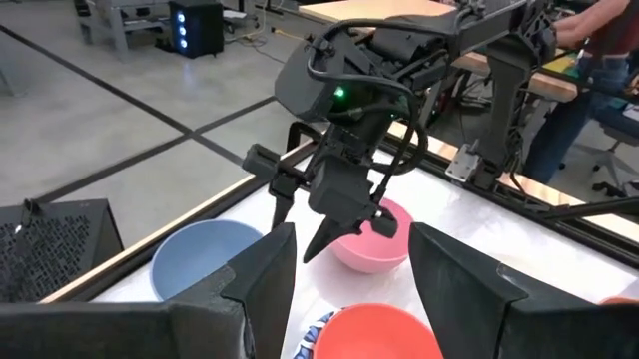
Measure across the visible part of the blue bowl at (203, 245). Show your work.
True span ~ 13.6 cm
Edges: (150, 279), (240, 223)
Apparent span = sqrt((240 - 150)**2 + (279 - 223)**2) = 106 px
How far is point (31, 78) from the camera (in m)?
2.920
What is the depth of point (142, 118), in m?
2.683
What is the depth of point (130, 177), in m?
2.071
